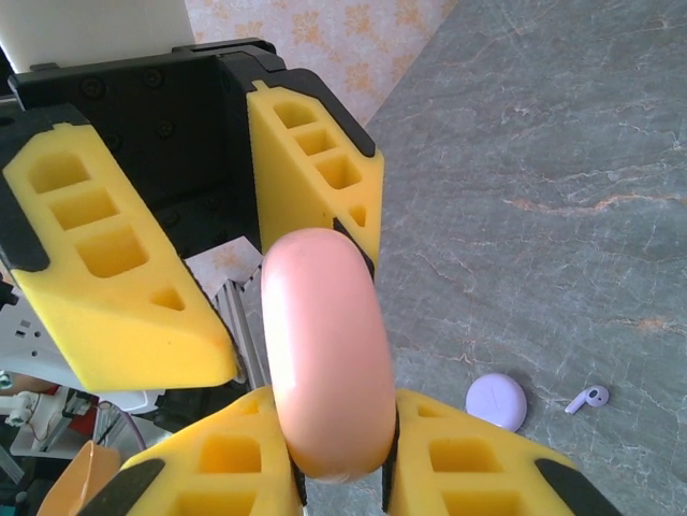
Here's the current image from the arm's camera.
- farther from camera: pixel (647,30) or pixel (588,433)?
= pixel (647,30)
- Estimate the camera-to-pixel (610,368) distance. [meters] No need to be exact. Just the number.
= 0.30
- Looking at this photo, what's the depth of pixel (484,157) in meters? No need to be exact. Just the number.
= 0.49
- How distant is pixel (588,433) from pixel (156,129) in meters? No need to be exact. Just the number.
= 0.33
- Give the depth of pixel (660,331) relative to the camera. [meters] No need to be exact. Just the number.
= 0.29
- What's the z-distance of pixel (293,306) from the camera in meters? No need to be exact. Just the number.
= 0.07
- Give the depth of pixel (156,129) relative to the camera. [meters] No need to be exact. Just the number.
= 0.12
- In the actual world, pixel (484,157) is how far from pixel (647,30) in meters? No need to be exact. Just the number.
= 0.19
